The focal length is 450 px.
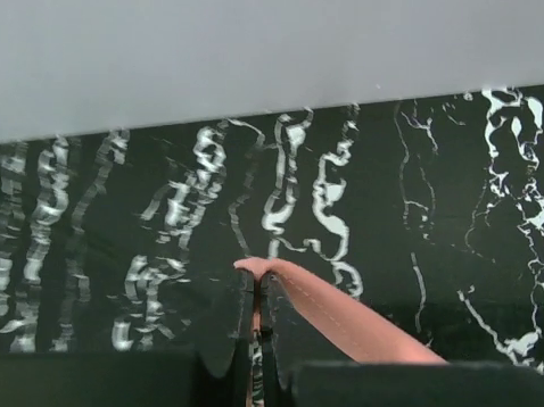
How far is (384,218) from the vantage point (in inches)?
12.72

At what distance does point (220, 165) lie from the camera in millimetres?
378

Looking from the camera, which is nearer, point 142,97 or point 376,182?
point 376,182

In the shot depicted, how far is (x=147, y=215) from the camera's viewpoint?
1.233 ft

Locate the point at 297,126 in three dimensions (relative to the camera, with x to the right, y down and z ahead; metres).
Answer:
(0.021, -0.064, 0.375)

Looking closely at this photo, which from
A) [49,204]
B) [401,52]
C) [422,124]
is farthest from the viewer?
[49,204]

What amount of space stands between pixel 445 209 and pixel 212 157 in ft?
0.630

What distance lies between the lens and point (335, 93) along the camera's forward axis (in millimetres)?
363

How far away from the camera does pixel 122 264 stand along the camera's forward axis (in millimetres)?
362

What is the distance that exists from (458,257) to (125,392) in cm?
30.1

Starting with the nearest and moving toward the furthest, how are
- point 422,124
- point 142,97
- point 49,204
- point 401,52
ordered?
point 401,52
point 422,124
point 142,97
point 49,204

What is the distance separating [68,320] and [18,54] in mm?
210

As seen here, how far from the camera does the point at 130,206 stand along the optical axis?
38.4 centimetres

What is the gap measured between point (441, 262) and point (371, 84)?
14.5cm

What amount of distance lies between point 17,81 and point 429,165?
1.102ft

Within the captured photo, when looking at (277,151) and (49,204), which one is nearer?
(277,151)

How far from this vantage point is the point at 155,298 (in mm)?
342

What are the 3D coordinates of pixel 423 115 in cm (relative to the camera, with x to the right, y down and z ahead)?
(11.8, -6.8, 35.0)

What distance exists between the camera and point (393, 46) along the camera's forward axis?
0.314 meters

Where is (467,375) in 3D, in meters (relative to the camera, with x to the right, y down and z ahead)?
(0.015, 0.013, 0.033)

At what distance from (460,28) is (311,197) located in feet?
0.496

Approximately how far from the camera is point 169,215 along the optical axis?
371 mm

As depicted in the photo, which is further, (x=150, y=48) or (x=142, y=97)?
(x=142, y=97)
